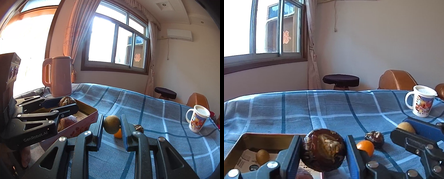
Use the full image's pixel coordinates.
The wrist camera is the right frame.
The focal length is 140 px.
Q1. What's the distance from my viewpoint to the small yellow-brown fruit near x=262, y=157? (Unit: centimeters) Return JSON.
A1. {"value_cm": 18.5}

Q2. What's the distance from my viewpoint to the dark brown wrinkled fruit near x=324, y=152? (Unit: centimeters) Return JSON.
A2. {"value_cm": 9.5}

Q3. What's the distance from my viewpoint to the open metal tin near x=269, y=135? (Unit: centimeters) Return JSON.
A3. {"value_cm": 21.5}

